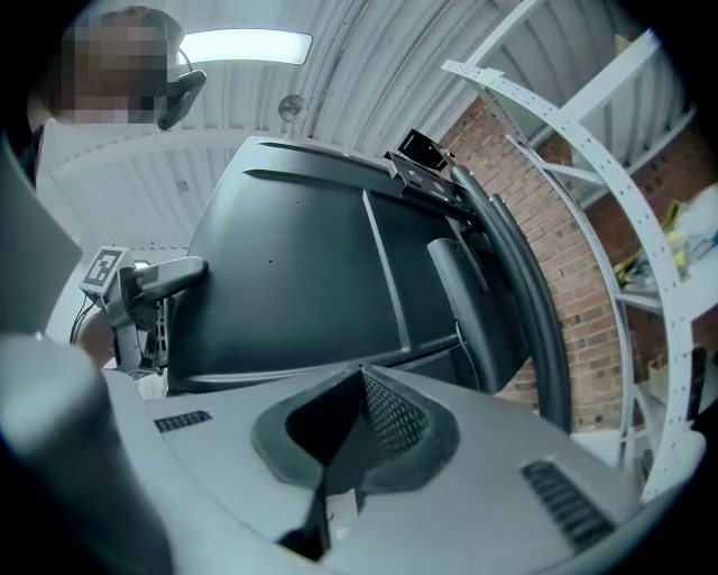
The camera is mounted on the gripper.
Estimate the camera's range to the spot at pixel (x=233, y=180). A rough figure will do. Reply in plain English.
Answer: I'd estimate 0.21 m.
Estimate the camera's range to the spot at pixel (x=486, y=178). A rough figure will do. Reply in plain English.
Answer: I'd estimate 0.85 m.
Estimate the camera's range to the spot at pixel (x=515, y=249). A rough figure will do. Reply in plain English.
Answer: I'd estimate 0.26 m.
